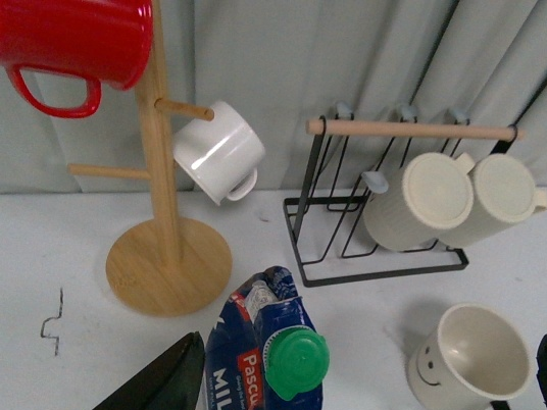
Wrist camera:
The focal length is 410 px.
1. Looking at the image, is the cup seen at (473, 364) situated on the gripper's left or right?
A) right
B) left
A) right
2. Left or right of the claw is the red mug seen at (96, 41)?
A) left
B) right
A) left
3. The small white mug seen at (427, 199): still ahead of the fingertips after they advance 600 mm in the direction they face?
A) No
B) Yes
A) No
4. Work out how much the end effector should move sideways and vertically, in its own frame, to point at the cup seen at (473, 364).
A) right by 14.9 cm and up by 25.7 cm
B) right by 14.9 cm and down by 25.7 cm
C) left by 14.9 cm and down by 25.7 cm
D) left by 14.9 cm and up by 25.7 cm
B) right by 14.9 cm and down by 25.7 cm
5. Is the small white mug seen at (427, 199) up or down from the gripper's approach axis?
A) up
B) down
B) down
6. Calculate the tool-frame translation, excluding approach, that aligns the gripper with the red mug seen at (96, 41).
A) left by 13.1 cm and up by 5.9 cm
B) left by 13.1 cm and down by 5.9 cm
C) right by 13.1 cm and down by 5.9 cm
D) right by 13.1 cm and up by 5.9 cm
A) left by 13.1 cm and up by 5.9 cm
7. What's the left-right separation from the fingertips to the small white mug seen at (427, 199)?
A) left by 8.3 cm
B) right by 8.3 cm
B) right by 8.3 cm
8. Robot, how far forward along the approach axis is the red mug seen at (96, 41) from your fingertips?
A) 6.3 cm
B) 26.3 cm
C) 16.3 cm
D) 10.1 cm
C) 16.3 cm
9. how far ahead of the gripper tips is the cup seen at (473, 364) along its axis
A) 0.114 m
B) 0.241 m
B) 0.241 m
